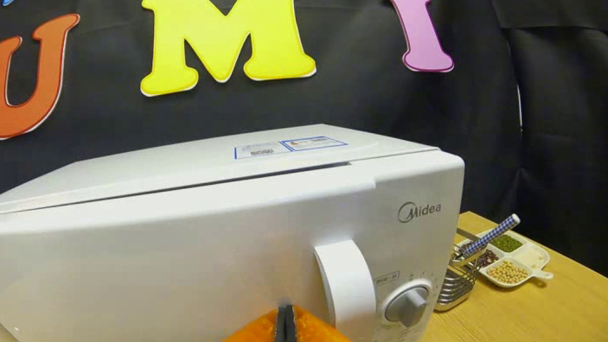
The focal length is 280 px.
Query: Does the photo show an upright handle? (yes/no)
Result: Yes.
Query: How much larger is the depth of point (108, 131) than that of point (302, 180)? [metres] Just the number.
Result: 0.281
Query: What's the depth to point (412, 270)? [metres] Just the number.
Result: 0.155
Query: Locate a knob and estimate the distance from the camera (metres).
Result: (408, 305), 0.152 metres
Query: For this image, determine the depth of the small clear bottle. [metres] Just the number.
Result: Not in frame.
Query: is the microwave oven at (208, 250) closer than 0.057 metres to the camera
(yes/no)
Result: No.
